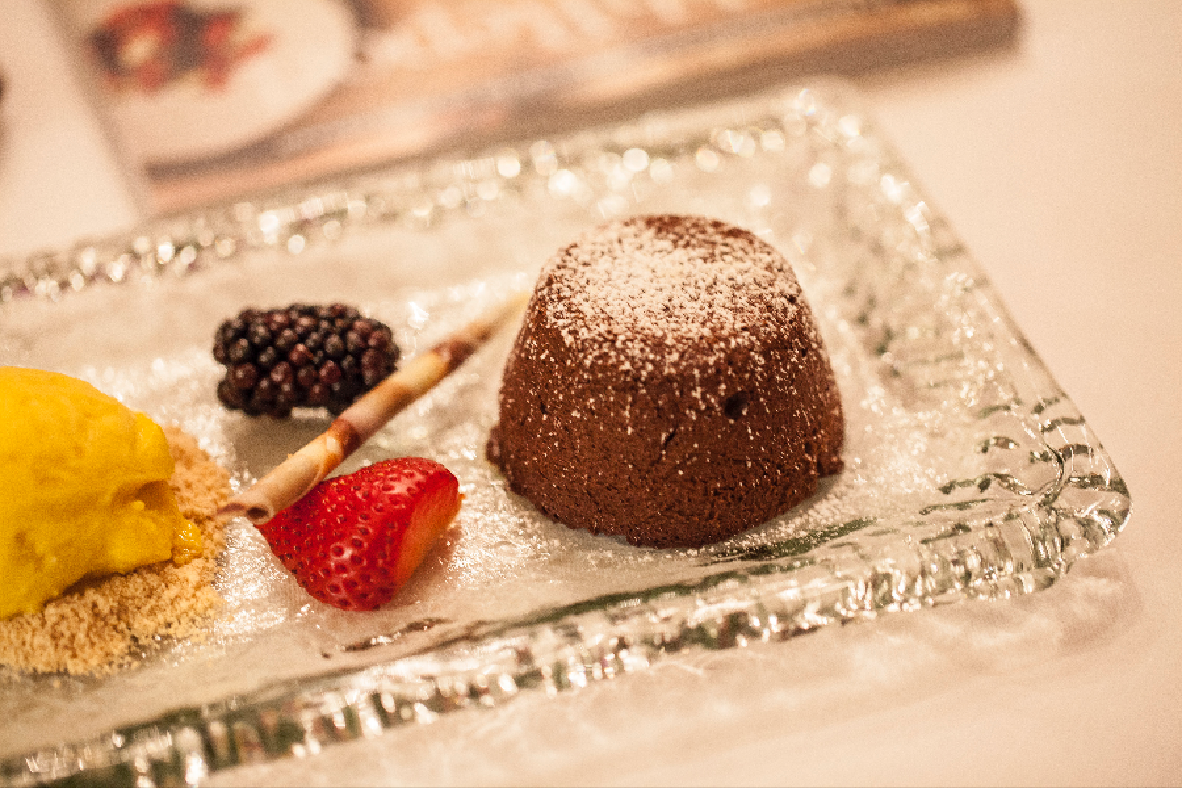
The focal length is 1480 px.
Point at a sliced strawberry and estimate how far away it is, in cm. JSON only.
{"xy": [364, 531], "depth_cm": 25.9}
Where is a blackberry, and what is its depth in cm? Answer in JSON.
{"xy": [301, 359], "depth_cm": 29.8}
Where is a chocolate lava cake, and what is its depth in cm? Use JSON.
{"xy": [666, 386], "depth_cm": 26.4}
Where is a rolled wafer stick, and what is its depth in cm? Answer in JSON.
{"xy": [365, 419], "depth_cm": 29.0}
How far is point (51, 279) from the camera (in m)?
0.328
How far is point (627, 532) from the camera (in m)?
0.277
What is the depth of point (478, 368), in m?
0.321
